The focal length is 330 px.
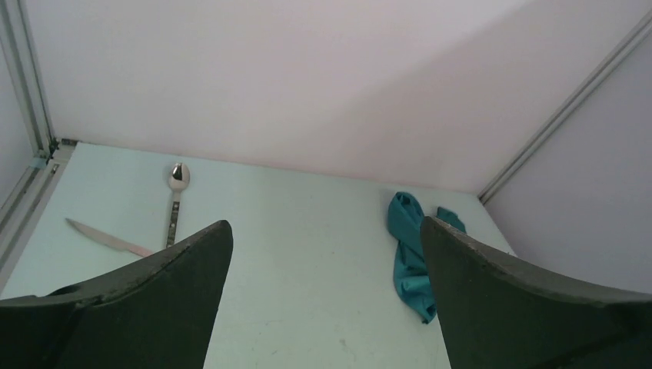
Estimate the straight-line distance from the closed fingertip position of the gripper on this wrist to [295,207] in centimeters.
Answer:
62.0

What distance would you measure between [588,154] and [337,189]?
655 millimetres

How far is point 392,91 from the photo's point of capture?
755 mm

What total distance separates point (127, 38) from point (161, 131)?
19.6 cm

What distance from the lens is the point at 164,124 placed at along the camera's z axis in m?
0.696

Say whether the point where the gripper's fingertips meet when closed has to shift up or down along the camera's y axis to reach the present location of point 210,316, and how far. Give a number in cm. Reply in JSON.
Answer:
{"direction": "down", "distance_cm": 3.1}

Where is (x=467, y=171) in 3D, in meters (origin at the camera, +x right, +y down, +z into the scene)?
(0.431, -0.045, 1.012)

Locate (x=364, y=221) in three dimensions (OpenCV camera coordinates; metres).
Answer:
(0.092, 0.087, 0.818)

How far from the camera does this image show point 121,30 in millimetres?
558

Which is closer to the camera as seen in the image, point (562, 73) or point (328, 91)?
point (328, 91)

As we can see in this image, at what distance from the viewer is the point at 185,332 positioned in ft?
0.337

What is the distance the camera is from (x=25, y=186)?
59.5 centimetres

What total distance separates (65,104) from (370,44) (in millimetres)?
604

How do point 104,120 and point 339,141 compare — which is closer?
point 104,120

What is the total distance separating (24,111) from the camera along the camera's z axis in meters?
0.594

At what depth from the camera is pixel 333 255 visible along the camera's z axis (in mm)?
705

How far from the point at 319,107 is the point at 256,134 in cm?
15.8

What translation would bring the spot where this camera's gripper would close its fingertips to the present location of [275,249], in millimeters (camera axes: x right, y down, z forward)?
(-103, 110, 514)

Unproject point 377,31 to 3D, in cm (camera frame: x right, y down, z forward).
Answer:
(9.7, -30.3, 64.7)

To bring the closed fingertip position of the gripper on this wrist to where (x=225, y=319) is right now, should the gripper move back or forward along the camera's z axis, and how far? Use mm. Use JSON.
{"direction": "forward", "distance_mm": 385}

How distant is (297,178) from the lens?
840 millimetres

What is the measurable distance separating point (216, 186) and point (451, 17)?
1.973 feet

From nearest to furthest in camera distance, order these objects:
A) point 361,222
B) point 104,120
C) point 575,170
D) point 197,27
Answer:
point 197,27 < point 104,120 < point 361,222 < point 575,170

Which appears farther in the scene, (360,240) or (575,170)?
(575,170)

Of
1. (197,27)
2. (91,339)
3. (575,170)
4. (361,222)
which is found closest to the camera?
(91,339)

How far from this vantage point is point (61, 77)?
1.941 ft

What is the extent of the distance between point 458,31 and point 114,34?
652 mm
